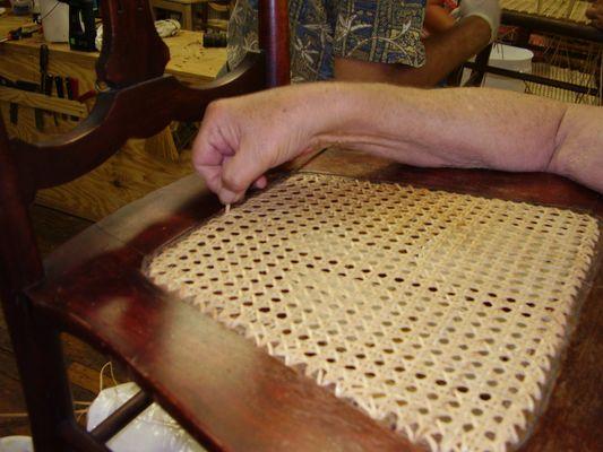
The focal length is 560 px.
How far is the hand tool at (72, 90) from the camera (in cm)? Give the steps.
Opposite edges: (69, 77), (71, 100)
Real size parallel to the image plane ≈ 6.8 cm
Size in the image = √((71 - 69)² + (100 - 77)²) = 23 px
Distance = focal length × real size / size in the image = 560 × 6.8 / 23 = 165.6 cm
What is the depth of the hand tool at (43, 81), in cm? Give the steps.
Opposite edges: (46, 45), (42, 130)
Real size parallel to the image plane ≈ 24.7 cm
Size in the image = √((46 - 42)² + (130 - 45)²) = 85 px
Distance = focal length × real size / size in the image = 560 × 24.7 / 85 = 162.7 cm
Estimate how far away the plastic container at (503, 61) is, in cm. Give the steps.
Opposite edges: (461, 77), (526, 85)
Real size parallel to the image plane ≈ 24.6 cm
Size in the image = √((526 - 461)² + (85 - 77)²) = 65 px
Distance = focal length × real size / size in the image = 560 × 24.6 / 65 = 211.9 cm
